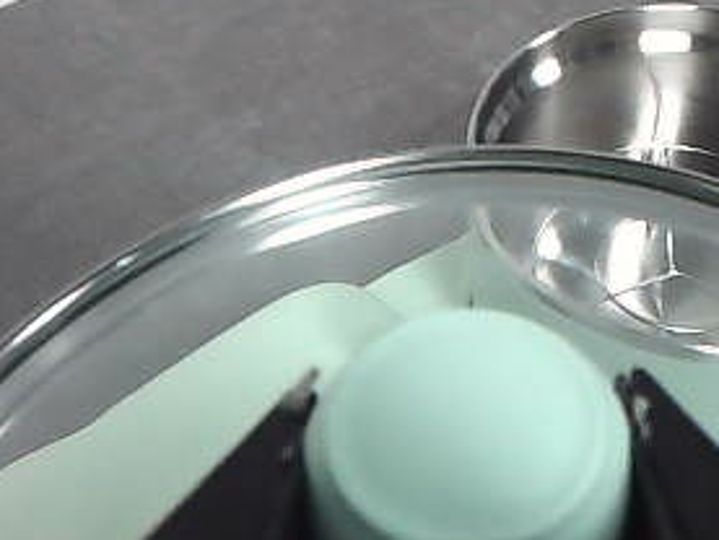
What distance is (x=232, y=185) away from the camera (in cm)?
58.1

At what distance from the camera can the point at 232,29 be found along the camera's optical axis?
2.145ft

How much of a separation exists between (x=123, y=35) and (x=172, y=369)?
52.1 cm

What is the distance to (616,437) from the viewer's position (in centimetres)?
10.5

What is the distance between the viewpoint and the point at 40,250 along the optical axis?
0.564m

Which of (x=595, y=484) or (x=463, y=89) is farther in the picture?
(x=463, y=89)

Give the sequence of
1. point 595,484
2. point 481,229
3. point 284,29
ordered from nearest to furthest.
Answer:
point 595,484
point 481,229
point 284,29

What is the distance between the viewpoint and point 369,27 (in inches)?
25.57

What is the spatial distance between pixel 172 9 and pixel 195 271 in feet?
1.710

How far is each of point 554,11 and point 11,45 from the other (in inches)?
11.81

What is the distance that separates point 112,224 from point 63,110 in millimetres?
88

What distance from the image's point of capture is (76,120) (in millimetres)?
617

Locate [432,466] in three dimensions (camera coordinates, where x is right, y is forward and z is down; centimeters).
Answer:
(0.6, 10.3, 1.7)

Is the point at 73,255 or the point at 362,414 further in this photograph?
the point at 73,255

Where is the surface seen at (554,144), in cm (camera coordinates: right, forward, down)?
(6.7, 40.2, -4.3)

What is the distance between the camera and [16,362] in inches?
6.49

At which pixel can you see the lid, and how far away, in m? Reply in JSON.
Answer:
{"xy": [138, 393], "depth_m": 0.165}

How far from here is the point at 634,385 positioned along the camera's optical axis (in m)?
0.116
